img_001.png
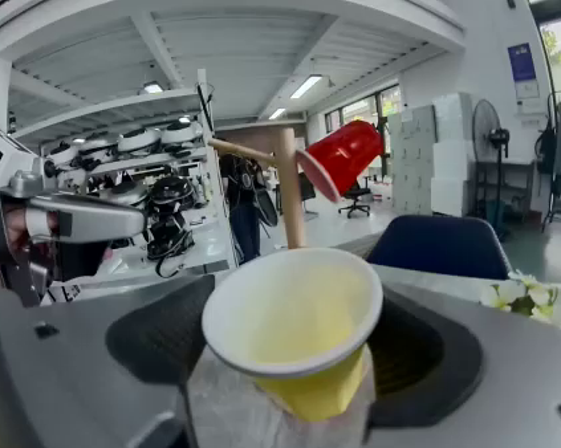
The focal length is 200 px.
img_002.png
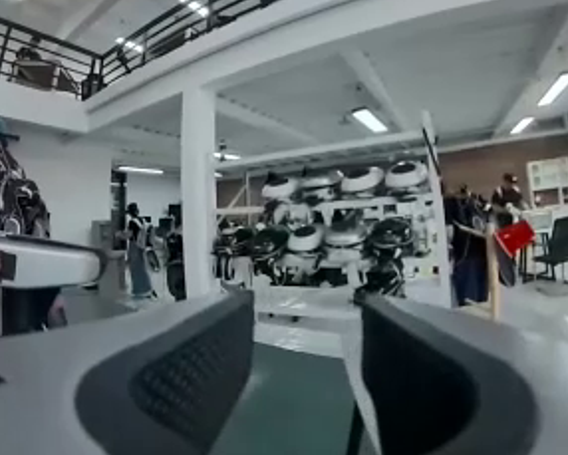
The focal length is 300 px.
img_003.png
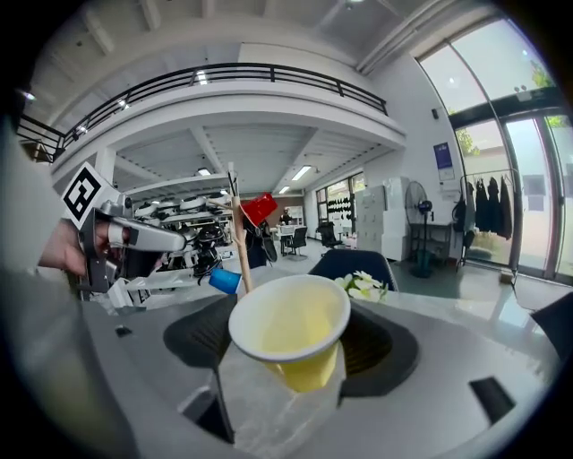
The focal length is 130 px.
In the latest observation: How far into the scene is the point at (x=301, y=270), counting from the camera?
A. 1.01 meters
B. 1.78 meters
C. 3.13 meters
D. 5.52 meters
C. 3.13 meters
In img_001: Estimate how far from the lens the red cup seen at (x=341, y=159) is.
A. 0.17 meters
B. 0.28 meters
A. 0.17 meters
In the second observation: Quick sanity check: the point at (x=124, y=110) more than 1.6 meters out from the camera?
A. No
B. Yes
B. Yes
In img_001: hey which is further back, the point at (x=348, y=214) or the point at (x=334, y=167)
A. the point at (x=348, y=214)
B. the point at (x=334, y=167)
A. the point at (x=348, y=214)
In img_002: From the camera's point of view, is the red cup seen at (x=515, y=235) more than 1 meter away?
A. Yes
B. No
B. No
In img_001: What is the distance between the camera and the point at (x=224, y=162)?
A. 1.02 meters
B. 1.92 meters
B. 1.92 meters
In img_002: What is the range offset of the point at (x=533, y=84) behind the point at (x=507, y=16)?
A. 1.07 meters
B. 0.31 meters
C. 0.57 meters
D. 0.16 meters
A. 1.07 meters
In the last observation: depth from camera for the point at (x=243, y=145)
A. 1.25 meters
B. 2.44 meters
B. 2.44 meters
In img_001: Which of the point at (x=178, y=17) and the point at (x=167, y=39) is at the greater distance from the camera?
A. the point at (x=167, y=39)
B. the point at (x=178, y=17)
A. the point at (x=167, y=39)
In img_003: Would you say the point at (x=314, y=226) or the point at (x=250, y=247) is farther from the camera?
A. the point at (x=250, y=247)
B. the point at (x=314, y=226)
B. the point at (x=314, y=226)
